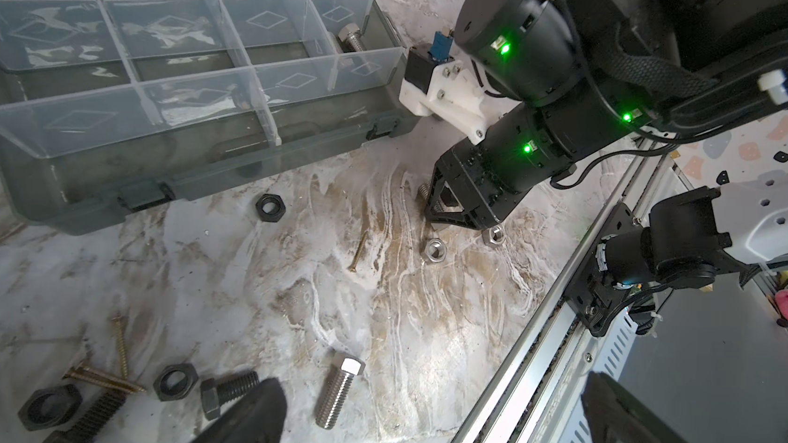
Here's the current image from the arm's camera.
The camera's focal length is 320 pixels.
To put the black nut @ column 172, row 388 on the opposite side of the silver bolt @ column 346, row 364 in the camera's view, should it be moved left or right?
right
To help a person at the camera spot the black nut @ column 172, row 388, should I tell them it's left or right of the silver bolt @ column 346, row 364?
left
